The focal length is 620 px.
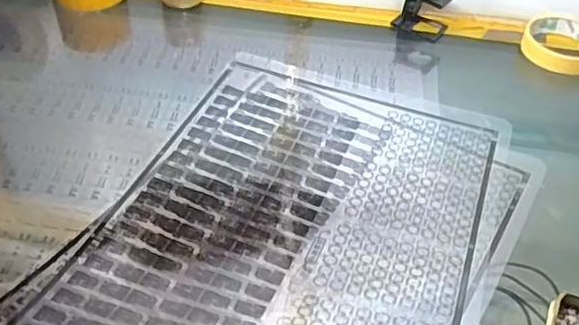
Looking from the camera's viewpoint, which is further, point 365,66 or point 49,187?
point 365,66

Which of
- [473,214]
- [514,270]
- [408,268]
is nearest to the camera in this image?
[408,268]

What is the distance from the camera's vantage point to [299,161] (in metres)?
0.528

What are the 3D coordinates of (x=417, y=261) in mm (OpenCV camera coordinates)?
(94, 73, 450)

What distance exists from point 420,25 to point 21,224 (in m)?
0.477

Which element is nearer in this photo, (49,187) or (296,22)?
(49,187)

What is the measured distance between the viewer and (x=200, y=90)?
594 millimetres

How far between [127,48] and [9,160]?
0.658 feet

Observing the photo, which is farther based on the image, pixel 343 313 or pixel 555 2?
pixel 555 2

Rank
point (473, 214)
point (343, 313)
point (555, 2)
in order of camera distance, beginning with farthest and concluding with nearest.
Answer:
1. point (555, 2)
2. point (473, 214)
3. point (343, 313)

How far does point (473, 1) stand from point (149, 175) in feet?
1.495

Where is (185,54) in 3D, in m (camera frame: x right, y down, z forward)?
(-0.110, -0.113, 0.650)

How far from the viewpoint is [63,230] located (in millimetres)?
462

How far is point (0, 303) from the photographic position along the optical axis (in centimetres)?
40.6

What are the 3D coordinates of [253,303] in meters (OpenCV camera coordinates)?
(-0.024, 0.094, 0.411)

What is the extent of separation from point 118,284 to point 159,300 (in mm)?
34

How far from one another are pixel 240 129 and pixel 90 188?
14.0cm

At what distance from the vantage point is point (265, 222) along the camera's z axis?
0.478 metres

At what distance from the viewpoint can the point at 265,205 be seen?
1.609 feet

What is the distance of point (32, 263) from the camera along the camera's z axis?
437mm

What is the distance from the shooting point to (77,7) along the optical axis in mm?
689

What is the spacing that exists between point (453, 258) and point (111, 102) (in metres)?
0.339

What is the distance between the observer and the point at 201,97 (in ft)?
1.926
